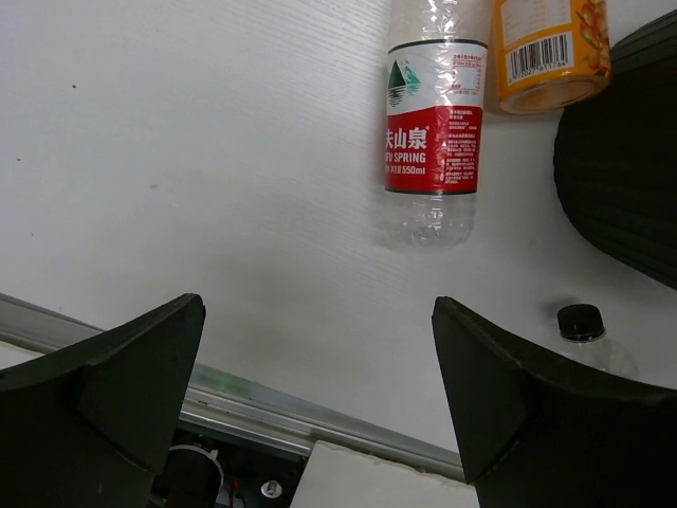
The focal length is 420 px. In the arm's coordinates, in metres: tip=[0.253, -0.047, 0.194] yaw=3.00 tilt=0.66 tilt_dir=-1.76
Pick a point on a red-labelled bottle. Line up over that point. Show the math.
Red-labelled bottle: pixel (434, 137)
Where the gripper would land: (317, 227)
Gap right in the image ≈ 0.072 m
Gap up in the image ≈ 0.065 m
Image right, in the arm's axes = (cos(yaw), sin(yaw)) = (cos(3.00), sin(3.00)) = (-0.990, 0.141)
Image up, in the arm's axes = (-sin(yaw), cos(yaw)) = (-0.141, -0.990)
Move = gap right × image right + gap up × image up = 0.072 × (-0.990, 0.141) + 0.065 × (-0.141, -0.990) = (-0.080, -0.054) m
Goal = tip + move = (0.253, -0.047) + (-0.080, -0.054) = (0.173, -0.101) m
Distance to move = √((-0.080)² + (-0.054)²) = 0.097 m
Lined up already (within 0.02 m)? 0.097 ≥ 0.02, so no
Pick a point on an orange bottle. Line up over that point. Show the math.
Orange bottle: pixel (544, 47)
Where the gripper would land: (317, 227)
Gap right in the image ≈ 0.130 m
Gap up in the image ≈ 0.114 m
Image right, in the arm's axes = (cos(yaw), sin(yaw)) = (cos(3.00), sin(3.00)) = (-0.990, 0.141)
Image up, in the arm's axes = (-sin(yaw), cos(yaw)) = (-0.141, -0.990)
Move = gap right × image right + gap up × image up = 0.130 × (-0.990, 0.141) + 0.114 × (-0.141, -0.990) = (-0.145, -0.095) m
Goal = tip + move = (0.253, -0.047) + (-0.145, -0.095) = (0.108, -0.142) m
Distance to move = √((-0.145)² + (-0.095)²) = 0.173 m
Lined up already (within 0.02 m)? 0.173 ≥ 0.02, so no
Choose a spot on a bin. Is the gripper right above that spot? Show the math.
Bin: pixel (623, 160)
Where the gripper would land: (317, 227)
Gap right in the image ≈ 0.174 m
Gap up in the image ≈ 0.051 m
Image right, in the arm's axes = (cos(yaw), sin(yaw)) = (cos(3.00), sin(3.00)) = (-0.990, 0.141)
Image up, in the arm's axes = (-sin(yaw), cos(yaw)) = (-0.141, -0.990)
Move = gap right × image right + gap up × image up = 0.174 × (-0.990, 0.141) + 0.051 × (-0.141, -0.990) = (-0.179, -0.026) m
Goal = tip + move = (0.253, -0.047) + (-0.179, -0.026) = (0.074, -0.073) m
Distance to move = √((-0.179)² + (-0.026)²) = 0.181 m
Lined up (within 0.02 m)? 0.181 ≥ 0.02, so no
